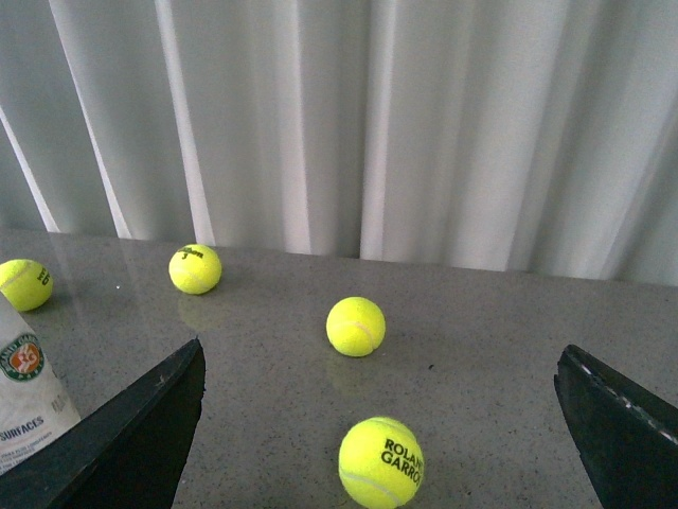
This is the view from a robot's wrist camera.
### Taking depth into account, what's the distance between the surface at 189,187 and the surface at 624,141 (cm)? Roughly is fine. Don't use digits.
sixty-two centimetres

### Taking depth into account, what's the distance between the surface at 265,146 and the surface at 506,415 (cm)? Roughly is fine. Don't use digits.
forty-nine centimetres

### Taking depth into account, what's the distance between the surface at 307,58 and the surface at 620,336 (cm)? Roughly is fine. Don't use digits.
fifty-three centimetres

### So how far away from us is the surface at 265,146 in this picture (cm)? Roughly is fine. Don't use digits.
sixty-four centimetres

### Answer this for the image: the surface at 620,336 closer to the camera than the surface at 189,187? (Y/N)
Y

